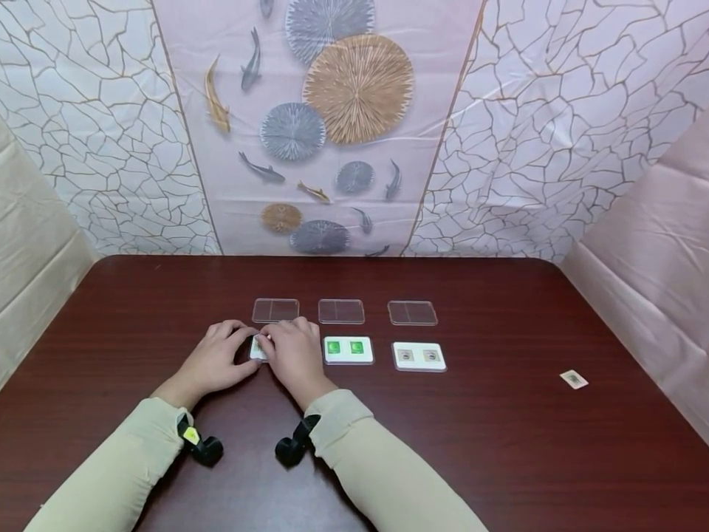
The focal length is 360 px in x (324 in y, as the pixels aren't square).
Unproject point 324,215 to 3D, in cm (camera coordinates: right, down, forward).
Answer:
(-5.6, -10.5, 66.5)

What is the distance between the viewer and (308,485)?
43.8cm

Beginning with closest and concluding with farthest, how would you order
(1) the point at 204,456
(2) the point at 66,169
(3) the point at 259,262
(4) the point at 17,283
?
(1) the point at 204,456 < (4) the point at 17,283 < (2) the point at 66,169 < (3) the point at 259,262

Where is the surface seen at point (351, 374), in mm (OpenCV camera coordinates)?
(-5, 190, 570)

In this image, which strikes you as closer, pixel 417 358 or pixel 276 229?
pixel 417 358

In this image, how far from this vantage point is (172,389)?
454mm

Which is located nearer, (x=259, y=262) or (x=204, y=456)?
(x=204, y=456)

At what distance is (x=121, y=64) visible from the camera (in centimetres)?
44.2

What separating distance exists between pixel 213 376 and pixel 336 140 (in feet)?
1.400

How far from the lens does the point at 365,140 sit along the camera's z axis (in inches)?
21.97

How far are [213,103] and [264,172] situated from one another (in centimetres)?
13.7

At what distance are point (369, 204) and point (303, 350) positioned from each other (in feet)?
1.019

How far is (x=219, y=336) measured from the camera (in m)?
0.541

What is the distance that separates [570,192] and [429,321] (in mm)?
343

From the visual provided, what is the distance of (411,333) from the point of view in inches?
25.01

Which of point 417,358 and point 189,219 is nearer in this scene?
point 417,358

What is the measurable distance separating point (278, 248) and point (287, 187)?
18.2 centimetres

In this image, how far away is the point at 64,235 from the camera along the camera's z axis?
617 mm

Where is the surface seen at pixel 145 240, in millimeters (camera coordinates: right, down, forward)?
(-442, -59, 706)

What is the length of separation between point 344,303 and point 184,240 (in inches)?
14.40

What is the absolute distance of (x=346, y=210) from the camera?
66.0 centimetres

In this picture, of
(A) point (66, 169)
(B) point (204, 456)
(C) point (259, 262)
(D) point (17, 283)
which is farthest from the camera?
(C) point (259, 262)

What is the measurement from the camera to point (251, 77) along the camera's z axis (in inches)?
18.41
